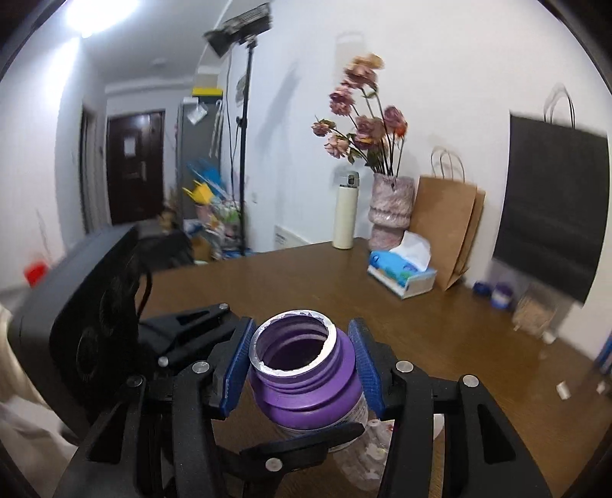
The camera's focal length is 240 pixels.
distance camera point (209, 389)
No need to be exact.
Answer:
70 millimeters
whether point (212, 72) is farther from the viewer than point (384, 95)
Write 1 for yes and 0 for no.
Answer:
1
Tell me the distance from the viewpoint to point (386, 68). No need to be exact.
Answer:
578 millimeters
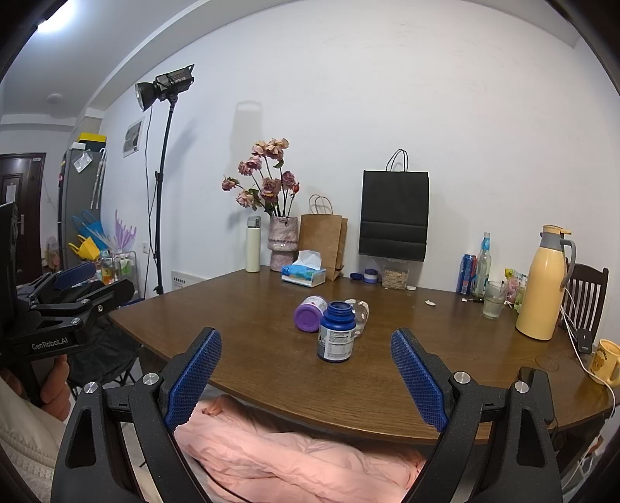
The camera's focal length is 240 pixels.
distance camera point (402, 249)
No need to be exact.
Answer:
806 millimeters
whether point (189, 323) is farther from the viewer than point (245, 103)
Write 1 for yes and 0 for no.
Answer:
0
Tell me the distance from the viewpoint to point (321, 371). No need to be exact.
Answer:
364 millimeters
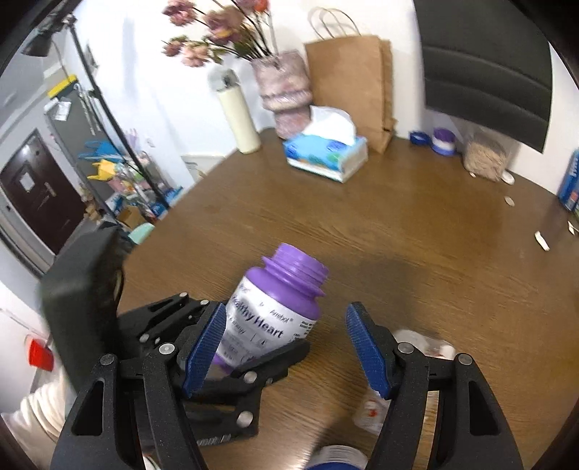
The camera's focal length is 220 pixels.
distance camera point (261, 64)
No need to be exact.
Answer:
384 millimeters
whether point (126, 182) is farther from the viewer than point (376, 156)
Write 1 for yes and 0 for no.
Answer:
1
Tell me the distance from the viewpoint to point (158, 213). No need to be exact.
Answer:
1512 millimeters
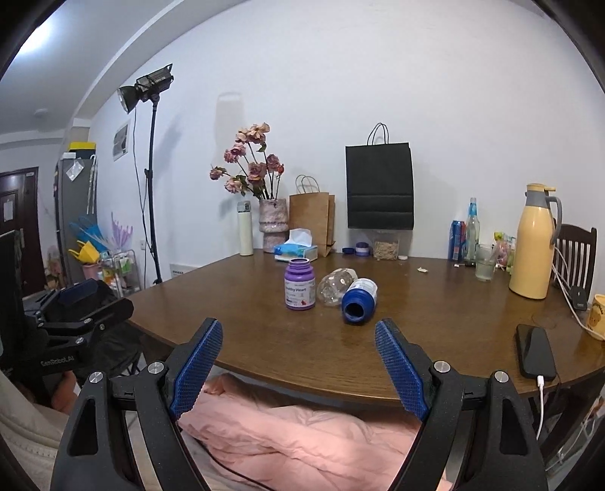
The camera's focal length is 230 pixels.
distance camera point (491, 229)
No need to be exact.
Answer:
740 millimeters
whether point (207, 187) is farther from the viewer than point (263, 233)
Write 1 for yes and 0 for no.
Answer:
1
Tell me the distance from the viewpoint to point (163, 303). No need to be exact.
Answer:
499 millimeters
